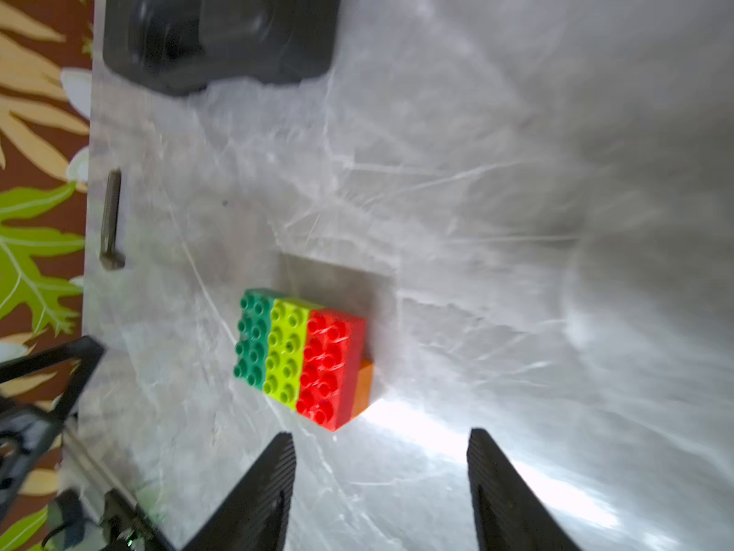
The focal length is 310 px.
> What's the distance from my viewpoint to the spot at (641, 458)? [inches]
roughly 5.6 inches
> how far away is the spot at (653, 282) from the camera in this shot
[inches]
roughly 5.5 inches
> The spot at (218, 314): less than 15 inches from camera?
yep
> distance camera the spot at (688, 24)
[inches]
roughly 5.2 inches
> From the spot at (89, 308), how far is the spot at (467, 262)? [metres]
roughly 0.581 metres
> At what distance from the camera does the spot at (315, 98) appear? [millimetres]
roughly 242 millimetres
